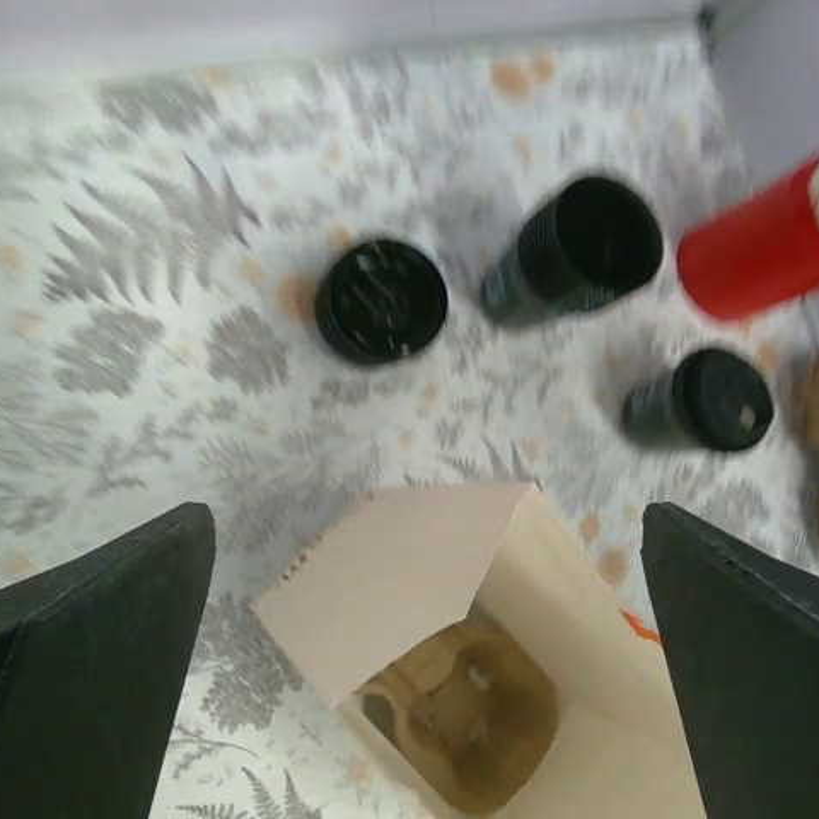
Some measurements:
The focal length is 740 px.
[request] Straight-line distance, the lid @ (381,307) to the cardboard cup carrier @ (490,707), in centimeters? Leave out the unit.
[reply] 29.2
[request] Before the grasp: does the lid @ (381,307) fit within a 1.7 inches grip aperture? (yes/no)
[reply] no
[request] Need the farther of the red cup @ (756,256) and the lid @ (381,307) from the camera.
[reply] red cup
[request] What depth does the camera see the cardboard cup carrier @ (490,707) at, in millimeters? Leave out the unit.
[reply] 511
